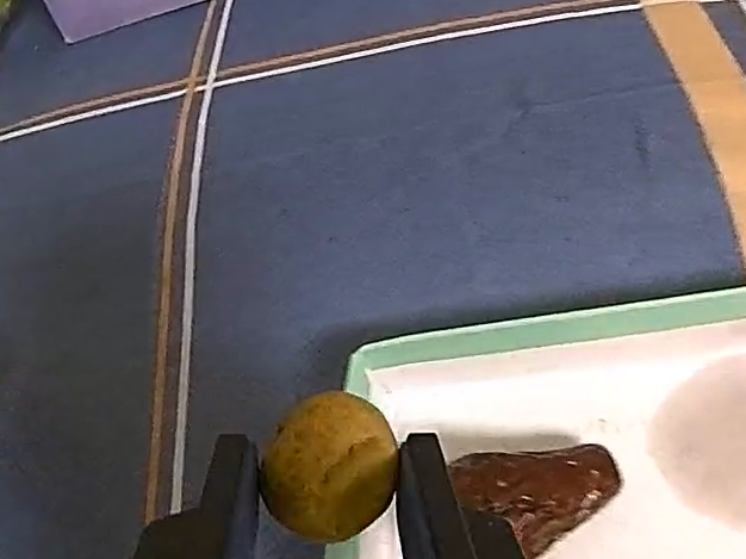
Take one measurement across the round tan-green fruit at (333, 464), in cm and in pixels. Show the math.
Real size ≈ 2.5 cm
Edges: (297, 534), (366, 402)
Size in pixels = sqrt((366 - 297)^2 + (534 - 402)^2) = 149 px
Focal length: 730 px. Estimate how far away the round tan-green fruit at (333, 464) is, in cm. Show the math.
Depth = focal length * real size / size in pixels = 730 * 2.5 / 149 = 12.2 cm
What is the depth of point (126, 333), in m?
0.27
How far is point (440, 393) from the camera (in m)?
0.22
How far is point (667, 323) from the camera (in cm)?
18.8
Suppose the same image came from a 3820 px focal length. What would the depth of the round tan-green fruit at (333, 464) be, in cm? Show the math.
Depth = focal length * real size / size in pixels = 3820 * 2.5 / 149 = 64.1 cm
